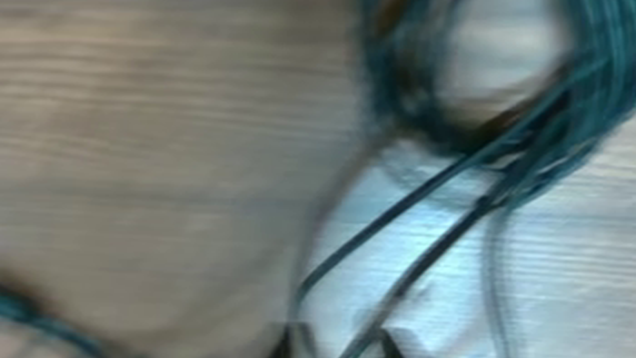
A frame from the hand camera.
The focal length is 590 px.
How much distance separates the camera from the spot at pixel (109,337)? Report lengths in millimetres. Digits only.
299

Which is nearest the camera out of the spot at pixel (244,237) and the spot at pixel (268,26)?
spot at pixel (268,26)

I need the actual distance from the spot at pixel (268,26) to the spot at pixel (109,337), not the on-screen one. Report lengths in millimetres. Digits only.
181

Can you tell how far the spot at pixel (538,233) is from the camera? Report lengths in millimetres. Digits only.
232

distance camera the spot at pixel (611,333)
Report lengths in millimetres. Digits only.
250

